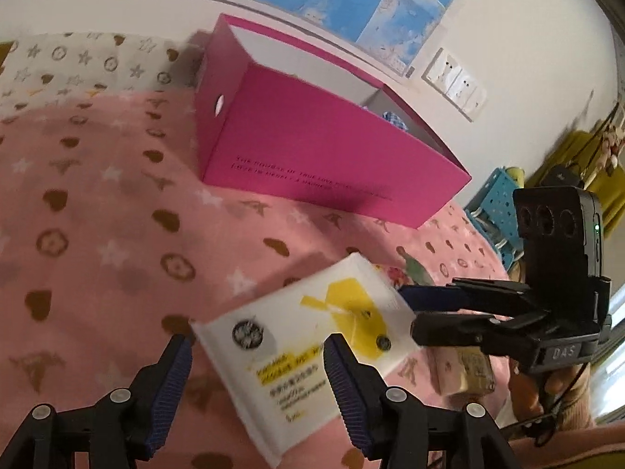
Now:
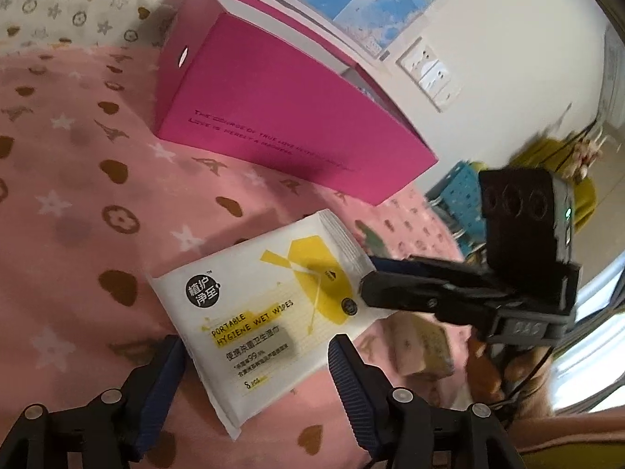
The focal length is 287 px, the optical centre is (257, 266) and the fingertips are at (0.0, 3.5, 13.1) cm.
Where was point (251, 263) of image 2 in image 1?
[292, 307]
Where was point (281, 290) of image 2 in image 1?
[319, 332]
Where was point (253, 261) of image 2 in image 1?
[294, 306]
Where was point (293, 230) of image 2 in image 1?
[332, 273]
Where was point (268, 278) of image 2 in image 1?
[307, 321]
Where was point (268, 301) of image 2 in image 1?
[307, 342]
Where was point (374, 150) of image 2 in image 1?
[409, 177]
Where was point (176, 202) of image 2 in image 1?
[227, 247]
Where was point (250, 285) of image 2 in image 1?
[290, 328]
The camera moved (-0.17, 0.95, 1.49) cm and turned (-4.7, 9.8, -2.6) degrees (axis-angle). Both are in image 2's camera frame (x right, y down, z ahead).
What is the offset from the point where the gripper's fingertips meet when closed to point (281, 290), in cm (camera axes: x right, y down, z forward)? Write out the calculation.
Match in image 1: (319, 332)
Lens distortion: too large to triangulate
Depth ≈ 14.3 cm
Right of the camera = (x − centre x) × depth ÷ focal length = (281 − 257) × 14.3 ÷ 287 = 1.2 cm
Down from the camera = (y − centre y) × depth ÷ focal length = (290 − 266) × 14.3 ÷ 287 = 1.2 cm
Offset = (right, down, depth) − fingertips = (1.2, 1.2, 14.3) − (0.0, 3.5, 13.1) = (1.2, -2.3, 1.2) cm
Would the fingertips close on that exact spot? no
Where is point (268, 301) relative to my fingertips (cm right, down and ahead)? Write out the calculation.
Match in image 1: (307, 342)
Lens distortion: too large to triangulate
Depth ≈ 13.9 cm
Right of the camera = (x − centre x) × depth ÷ focal length = (268 − 257) × 13.9 ÷ 287 = 0.5 cm
Down from the camera = (y − centre y) × depth ÷ focal length = (301 − 266) × 13.9 ÷ 287 = 1.7 cm
Offset = (right, down, depth) − fingertips = (0.5, 1.7, 13.9) − (0.0, 3.5, 13.1) = (0.5, -1.8, 0.8) cm
Would the fingertips close on that exact spot? maybe
